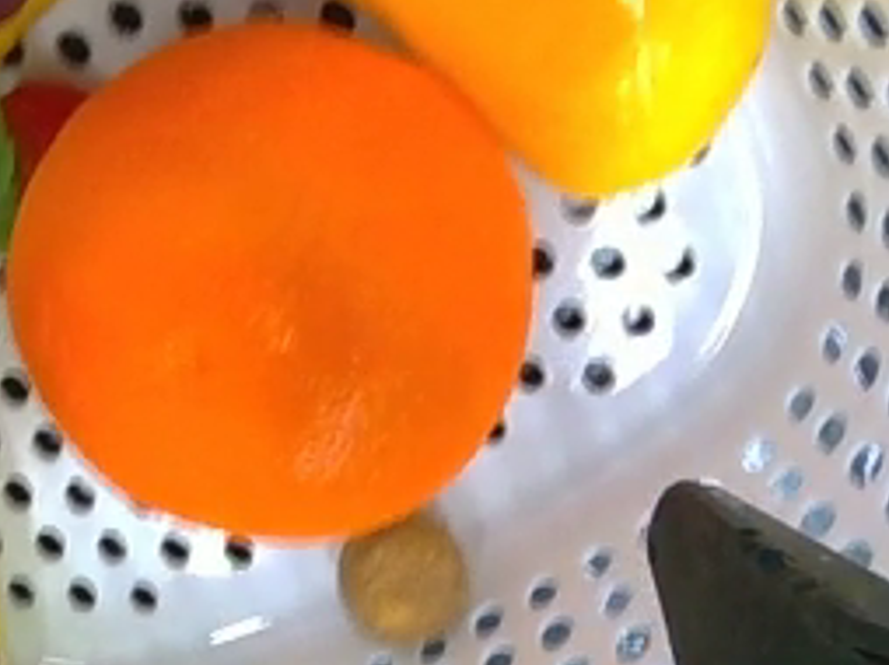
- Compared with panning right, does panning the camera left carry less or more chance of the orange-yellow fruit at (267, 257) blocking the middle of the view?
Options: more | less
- more
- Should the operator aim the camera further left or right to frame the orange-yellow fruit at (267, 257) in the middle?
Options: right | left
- left
